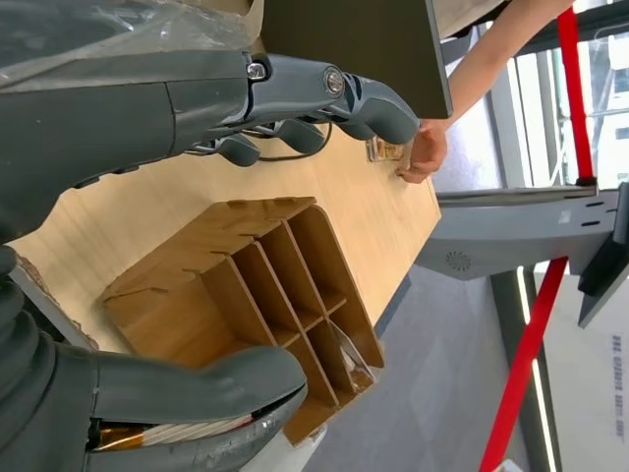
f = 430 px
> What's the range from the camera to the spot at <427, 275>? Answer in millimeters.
I'd estimate 2152 mm.
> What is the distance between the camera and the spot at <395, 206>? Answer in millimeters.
I'd estimate 629 mm.
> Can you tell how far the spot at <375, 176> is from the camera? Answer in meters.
Around 0.587 m.
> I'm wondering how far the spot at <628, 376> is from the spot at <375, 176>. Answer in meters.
Straight line: 3.102 m.
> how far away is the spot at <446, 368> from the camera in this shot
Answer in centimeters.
233.2 cm, roughly.
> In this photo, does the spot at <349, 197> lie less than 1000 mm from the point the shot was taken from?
Yes.
